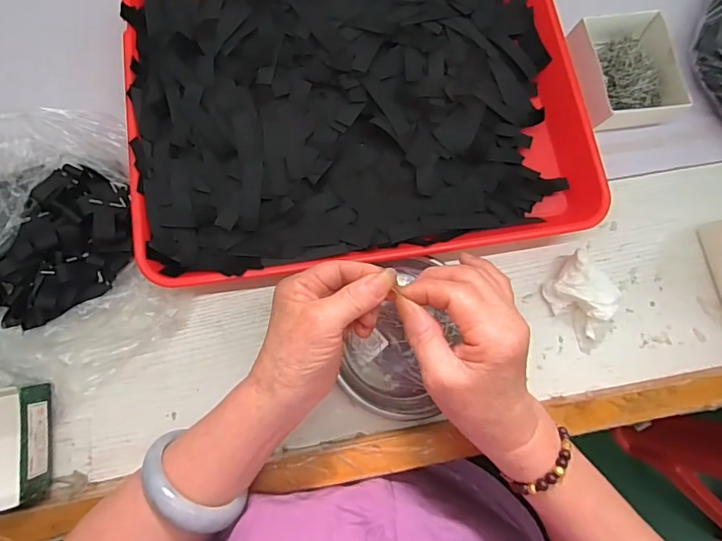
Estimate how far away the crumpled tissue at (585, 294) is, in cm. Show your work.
Opposite edges: (555, 266), (608, 331)
Physical size ≈ 7.3 cm
Size in the image = √((608 − 555)² + (331 − 266)²) = 84 px
Focal length ≈ 470 px
Depth = focal length × physical size / size in the image = 470 × 7.3 / 84 = 40.8 cm
